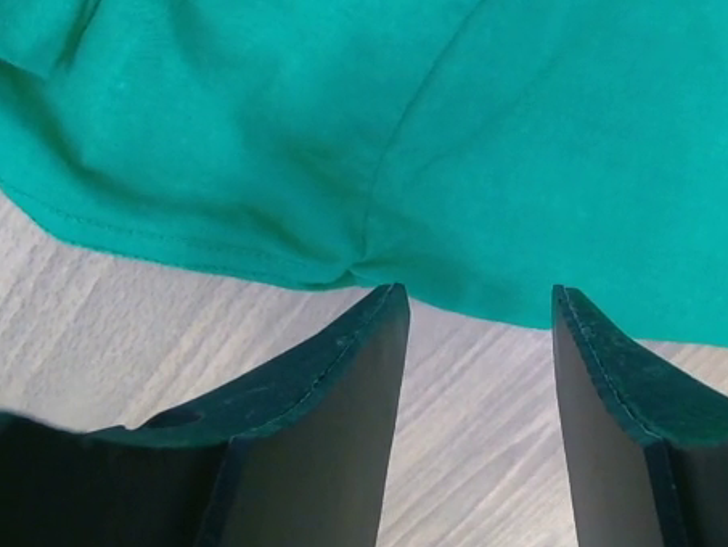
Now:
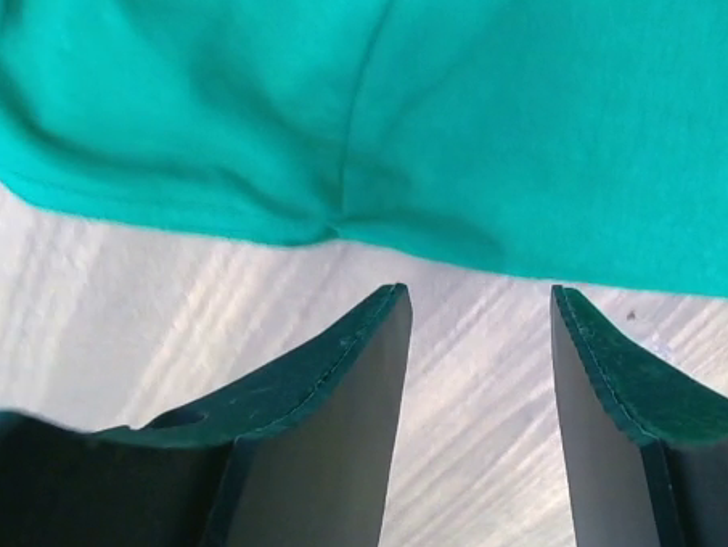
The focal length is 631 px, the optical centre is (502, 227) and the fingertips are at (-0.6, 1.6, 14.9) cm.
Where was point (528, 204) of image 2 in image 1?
[533, 255]
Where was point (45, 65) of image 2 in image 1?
[98, 105]
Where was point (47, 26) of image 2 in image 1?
[106, 70]
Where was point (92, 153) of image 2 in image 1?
[129, 191]
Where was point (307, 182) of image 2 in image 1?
[334, 227]
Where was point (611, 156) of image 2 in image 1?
[610, 214]
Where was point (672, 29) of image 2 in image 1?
[668, 107]
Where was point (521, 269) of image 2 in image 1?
[519, 317]
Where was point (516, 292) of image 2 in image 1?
[511, 337]
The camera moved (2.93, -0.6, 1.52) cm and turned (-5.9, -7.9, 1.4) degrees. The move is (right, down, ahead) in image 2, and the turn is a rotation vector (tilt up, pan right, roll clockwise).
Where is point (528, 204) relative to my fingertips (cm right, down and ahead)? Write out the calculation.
Same point in image 1: (533, 255)
Lens distortion: small
Without the rotation = (533, 255) rotated by (5.9, 7.9, -1.4) degrees = (621, 188)
Disparity in x = 621 - 528 = 93 px
Pixels from centre = 621 - 502 = 119 px
Depth = (focal length · move right - pixels from centre · move ahead) / disparity = (631 · 2.93 - 119 · 1.52) / 93 = (1848.83 - 180.88) / 93 = 1667.95 / 93 = 17.9 cm
Right of the camera = (x - centre x) · depth / focal length = (528 - 502) · 17.9 / 631 = 0.7 cm
Down from the camera = (y - centre y) · depth / focal length = (204 - 227) · 17.9 / 631 = -0.7 cm
From the fingertips = (right, down, depth) - fingertips = (0.7, -0.7, 17.9) - (-0.6, 1.6, 14.9) = (1.3, -2.3, 3.0) cm
Between the fingers? no
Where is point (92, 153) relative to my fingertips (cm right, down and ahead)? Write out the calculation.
Same point in image 1: (129, 191)
Lens distortion: small
Without the rotation = (129, 191) rotated by (5.9, 7.9, -1.4) degrees = (234, 137)
Disparity in x = 234 - 92 = 142 px
Pixels from centre = 234 - 502 = -268 px
Depth = (focal length · move right - pixels from centre · move ahead) / disparity = (631 · 2.93 - (-268) · 1.52) / 142 = (1848.83 - (-407.36)) / 142 = 2256.19 / 142 = 15.9 cm
Right of the camera ≈ -10.5 cm
Down from the camera ≈ -1.9 cm
From the fingertips = (right, down, depth) - fingertips = (-10.5, -1.9, 15.9) - (-0.6, 1.6, 14.9) = (-9.9, -3.5, 1.0) cm
Between the fingers? no
